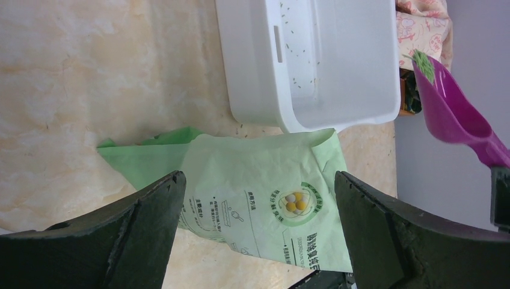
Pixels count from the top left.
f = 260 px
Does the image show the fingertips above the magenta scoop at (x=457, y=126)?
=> No.
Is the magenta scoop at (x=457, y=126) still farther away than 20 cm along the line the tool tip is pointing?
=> No.
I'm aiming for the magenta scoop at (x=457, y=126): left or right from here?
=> Right.
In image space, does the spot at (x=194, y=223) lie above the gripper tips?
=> No.
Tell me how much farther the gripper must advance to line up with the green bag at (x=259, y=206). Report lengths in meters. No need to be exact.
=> Estimated 0.03 m.
